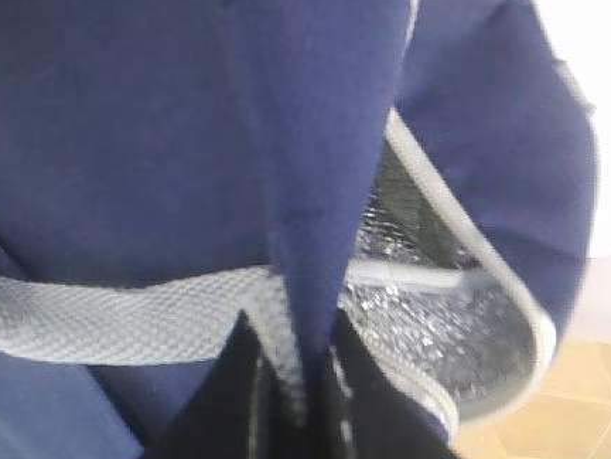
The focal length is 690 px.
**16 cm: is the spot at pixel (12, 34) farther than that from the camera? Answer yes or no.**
no

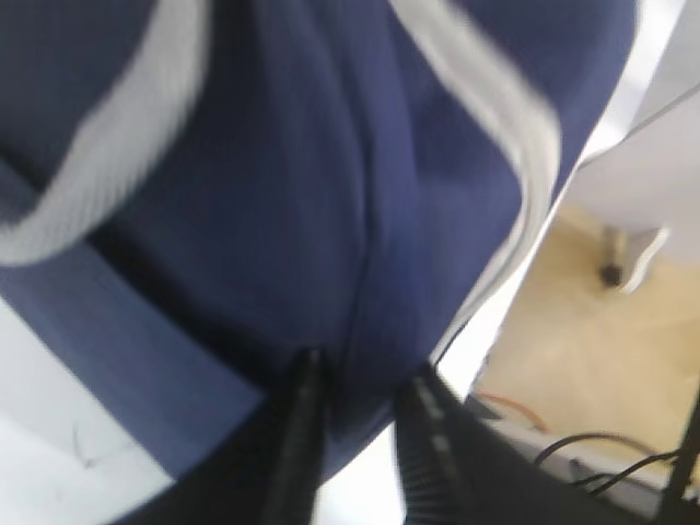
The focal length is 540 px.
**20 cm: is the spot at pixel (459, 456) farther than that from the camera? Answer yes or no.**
no

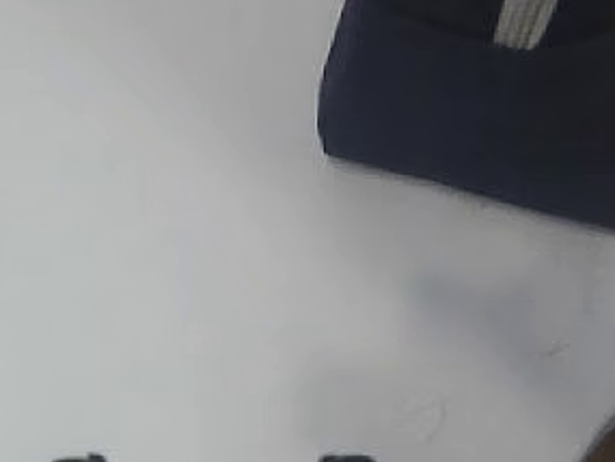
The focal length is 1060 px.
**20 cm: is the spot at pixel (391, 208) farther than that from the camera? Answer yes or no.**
yes

